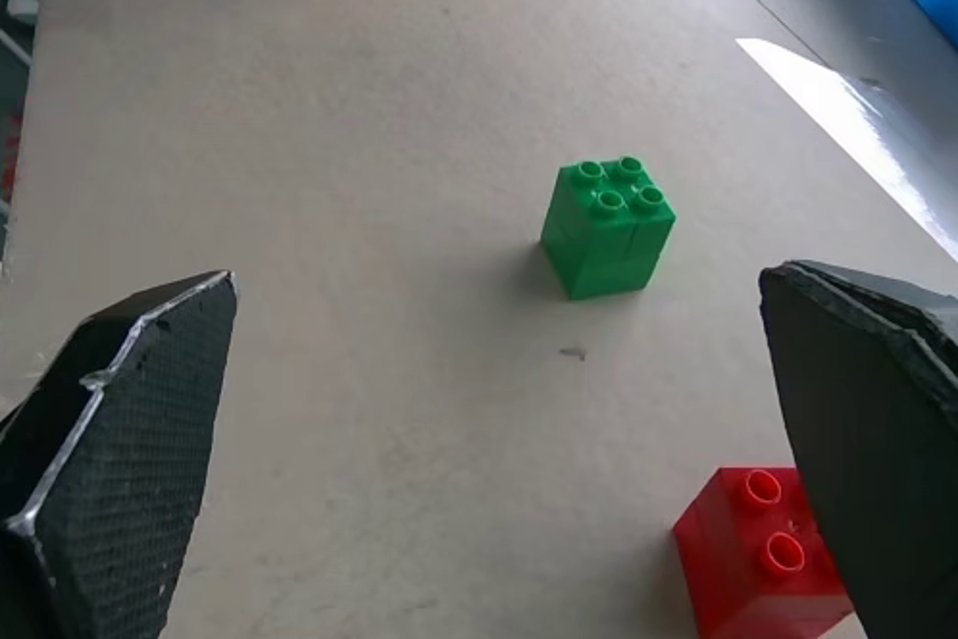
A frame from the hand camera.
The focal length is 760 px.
**Question:** Suppose the planner mirrors the frame horizontally. Which side, left or right, holds the red cube at x=758, y=564?
**Answer:** Left

**Question:** In image pixels, stepping by dx = x of the red cube at x=758, y=564 minus x of the green cube at x=608, y=226 moves you which way, left or right?
**Answer:** Right

**Question:** If y coordinates were measured upward from the bottom edge of the photo, which of the green cube at x=608, y=226 or the red cube at x=758, y=564 would have the smaller y?
**Answer:** The red cube

